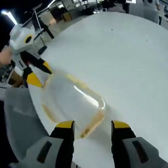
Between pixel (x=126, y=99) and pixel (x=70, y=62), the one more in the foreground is pixel (x=126, y=99).
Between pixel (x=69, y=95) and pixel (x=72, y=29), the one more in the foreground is pixel (x=69, y=95).
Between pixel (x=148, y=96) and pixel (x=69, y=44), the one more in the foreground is pixel (x=148, y=96).
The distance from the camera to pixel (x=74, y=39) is 39.8 cm.
